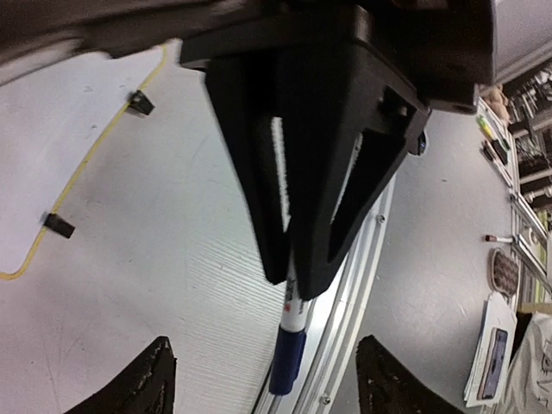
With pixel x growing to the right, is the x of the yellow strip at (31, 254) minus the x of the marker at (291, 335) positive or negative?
Negative
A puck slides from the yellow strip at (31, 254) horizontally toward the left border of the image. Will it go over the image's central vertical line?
No
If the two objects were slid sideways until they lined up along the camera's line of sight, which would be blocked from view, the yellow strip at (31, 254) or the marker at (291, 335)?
The yellow strip
